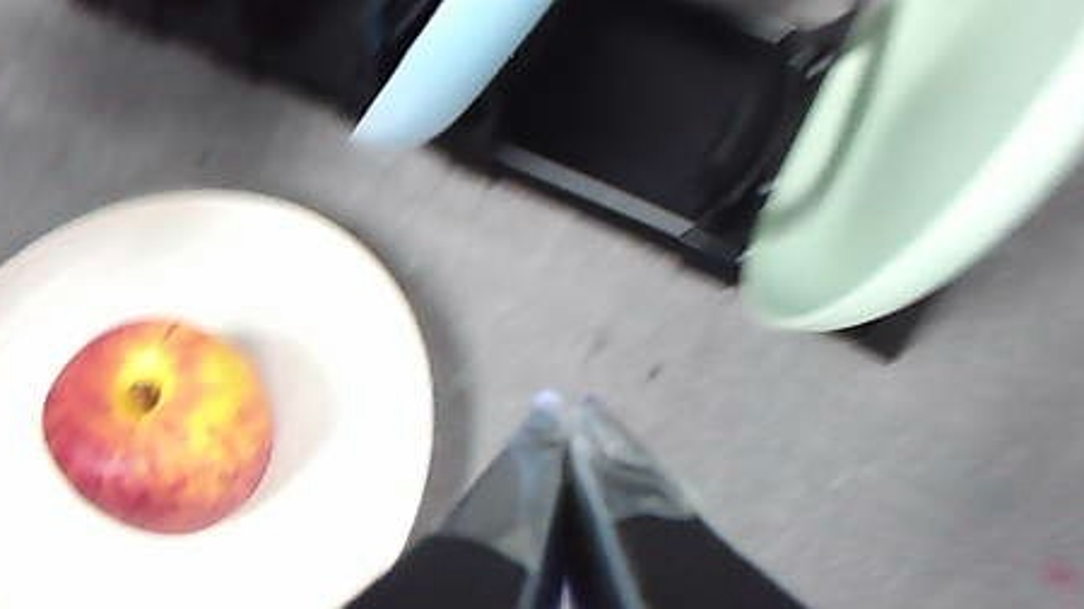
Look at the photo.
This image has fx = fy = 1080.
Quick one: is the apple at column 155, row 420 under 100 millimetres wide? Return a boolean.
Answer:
True
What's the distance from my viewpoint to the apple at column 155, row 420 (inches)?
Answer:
Around 13.9 inches.
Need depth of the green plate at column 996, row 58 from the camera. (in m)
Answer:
It's about 0.357 metres away.
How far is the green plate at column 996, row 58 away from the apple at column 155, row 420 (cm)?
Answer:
It's about 29.8 centimetres.
